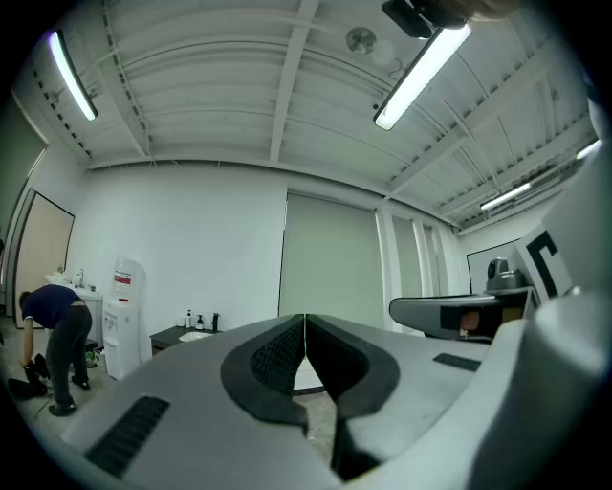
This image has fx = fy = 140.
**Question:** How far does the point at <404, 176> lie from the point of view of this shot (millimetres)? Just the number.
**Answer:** 1837

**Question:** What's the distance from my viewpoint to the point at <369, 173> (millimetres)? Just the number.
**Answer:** 1994

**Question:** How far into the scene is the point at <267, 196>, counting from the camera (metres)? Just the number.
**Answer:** 1.699

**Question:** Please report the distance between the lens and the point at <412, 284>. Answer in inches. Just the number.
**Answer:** 83.9

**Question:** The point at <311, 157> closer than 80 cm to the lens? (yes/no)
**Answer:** no

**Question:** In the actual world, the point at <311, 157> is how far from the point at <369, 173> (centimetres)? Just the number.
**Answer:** 93.8

